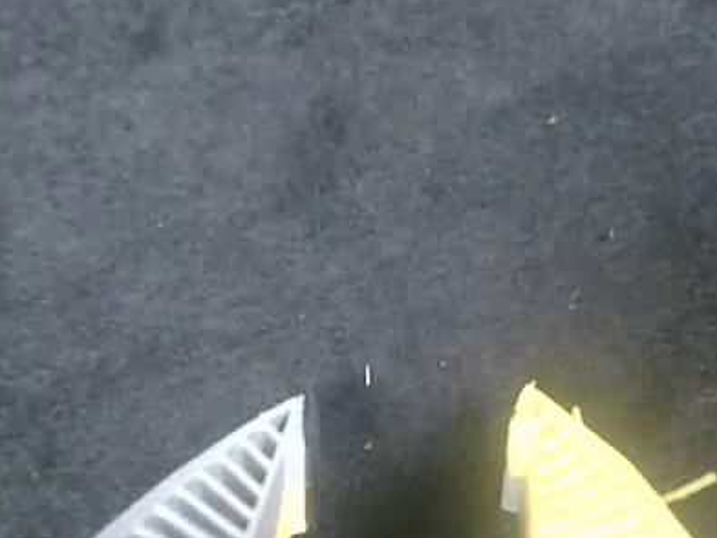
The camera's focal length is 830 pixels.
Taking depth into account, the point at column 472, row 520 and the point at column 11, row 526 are 7.4 cm apart.
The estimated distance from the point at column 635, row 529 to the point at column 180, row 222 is 7.5 cm.
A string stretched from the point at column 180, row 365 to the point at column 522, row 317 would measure 5.3 cm.
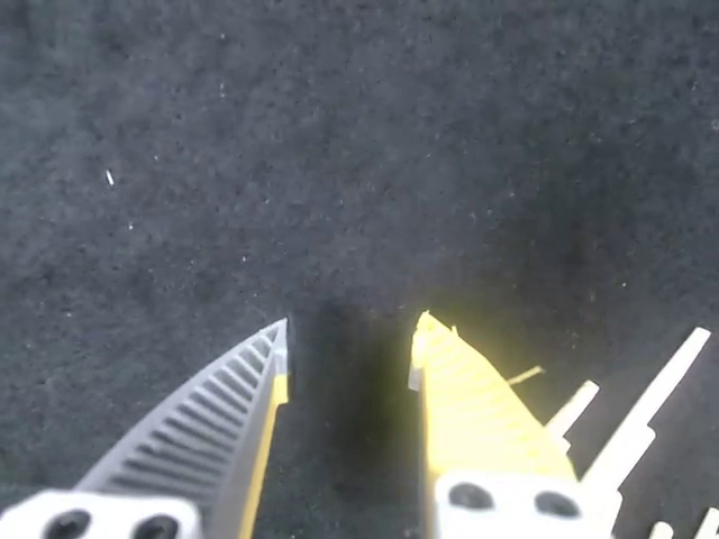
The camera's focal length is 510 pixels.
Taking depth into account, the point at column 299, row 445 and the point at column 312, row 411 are 1.1 cm apart.
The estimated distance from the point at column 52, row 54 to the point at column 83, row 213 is 3.7 cm.
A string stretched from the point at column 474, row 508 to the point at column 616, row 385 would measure 10.0 cm.
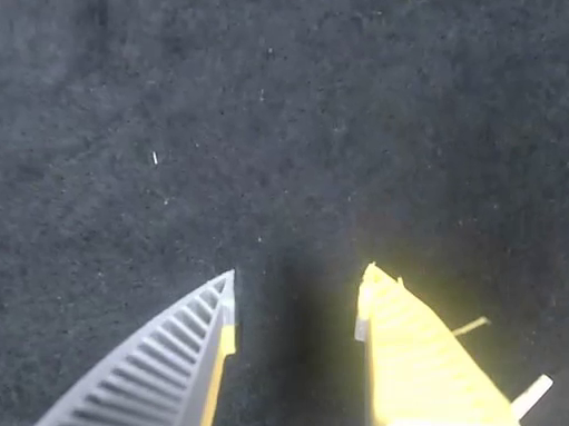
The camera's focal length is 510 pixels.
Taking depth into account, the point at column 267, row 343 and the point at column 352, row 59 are 8.8 cm apart.
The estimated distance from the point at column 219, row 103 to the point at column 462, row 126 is 7.1 cm.
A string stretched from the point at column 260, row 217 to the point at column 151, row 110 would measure 4.2 cm.
